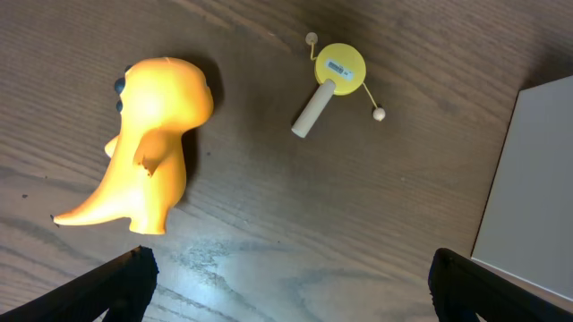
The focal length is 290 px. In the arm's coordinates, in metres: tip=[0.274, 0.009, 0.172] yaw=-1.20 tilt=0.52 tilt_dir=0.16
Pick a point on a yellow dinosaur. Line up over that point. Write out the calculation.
Yellow dinosaur: at (166, 103)
Where the gripper would land: (264, 206)
Offset right in the image: about -0.076 m
Offset up in the image: about 0.082 m
Image right, in the arm's axes = (cos(yaw), sin(yaw)) = (cos(-1.20), sin(-1.20)) = (0.362, -0.932)
Image up, in the arm's axes = (-sin(yaw), cos(yaw)) = (0.932, 0.362)
Move = offset right * image right + offset up * image up = -0.076 * (0.362, -0.932) + 0.082 * (0.932, 0.362) = (0.049, 0.101) m
New position = tip + move = (0.274, 0.009) + (0.049, 0.101) = (0.323, 0.110) m
Length of the move = sqrt(0.049^2 + 0.101^2) = 0.112 m
Lined up to begin with (within 0.02 m)? 0.112 >= 0.02, so no
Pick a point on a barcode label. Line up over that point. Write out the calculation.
Barcode label: at (333, 65)
Where the gripper would land: (264, 206)
Offset right in the image: about 0.062 m
Offset up in the image: about 0.136 m
Image right, in the arm's axes = (cos(yaw), sin(yaw)) = (cos(-1.20), sin(-1.20)) = (0.362, -0.932)
Image up, in the arm's axes = (-sin(yaw), cos(yaw)) = (0.932, 0.362)
Move = offset right * image right + offset up * image up = 0.062 * (0.362, -0.932) + 0.136 * (0.932, 0.362) = (0.149, -0.009) m
New position = tip + move = (0.274, 0.009) + (0.149, -0.009) = (0.423, 0.000) m
Length of the move = sqrt(0.149^2 + (-0.009)^2) = 0.149 m
Lined up to begin with (within 0.02 m)? 0.149 >= 0.02, so no
